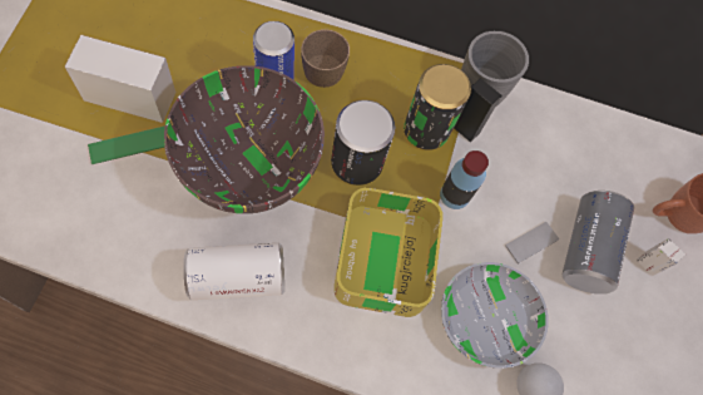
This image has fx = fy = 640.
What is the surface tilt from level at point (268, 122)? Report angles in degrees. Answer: 52 deg
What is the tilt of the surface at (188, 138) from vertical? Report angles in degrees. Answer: 28 deg
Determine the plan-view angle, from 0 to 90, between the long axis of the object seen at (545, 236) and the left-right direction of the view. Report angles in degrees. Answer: 31 deg
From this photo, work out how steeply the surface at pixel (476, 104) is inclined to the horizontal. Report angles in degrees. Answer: 90 deg
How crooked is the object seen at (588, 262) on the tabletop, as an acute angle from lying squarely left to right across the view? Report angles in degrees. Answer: 70 deg
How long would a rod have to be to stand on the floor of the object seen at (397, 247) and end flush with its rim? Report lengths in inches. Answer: 2 in
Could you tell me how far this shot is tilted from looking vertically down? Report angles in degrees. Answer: 23 deg
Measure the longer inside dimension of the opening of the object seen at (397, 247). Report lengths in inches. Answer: 5 in
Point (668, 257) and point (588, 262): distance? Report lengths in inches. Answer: 4 in
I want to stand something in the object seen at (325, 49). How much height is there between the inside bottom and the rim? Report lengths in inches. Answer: 2 in
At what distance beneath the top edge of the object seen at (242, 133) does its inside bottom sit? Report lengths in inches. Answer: 4 in
